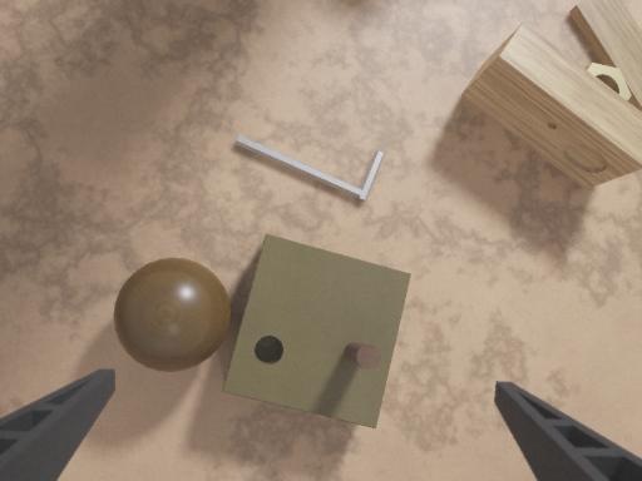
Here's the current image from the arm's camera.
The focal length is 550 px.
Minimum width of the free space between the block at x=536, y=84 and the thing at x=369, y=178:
0.07 m
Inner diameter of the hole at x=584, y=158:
0.03 m
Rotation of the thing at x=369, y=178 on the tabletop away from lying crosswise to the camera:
22°
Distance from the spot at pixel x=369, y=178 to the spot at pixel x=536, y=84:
0.10 m
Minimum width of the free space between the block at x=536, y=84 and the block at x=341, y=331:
0.12 m
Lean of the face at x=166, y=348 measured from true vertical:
55°
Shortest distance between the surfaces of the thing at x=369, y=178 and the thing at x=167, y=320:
0.08 m
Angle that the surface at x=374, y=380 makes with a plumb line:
90°
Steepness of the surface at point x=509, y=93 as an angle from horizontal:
90°
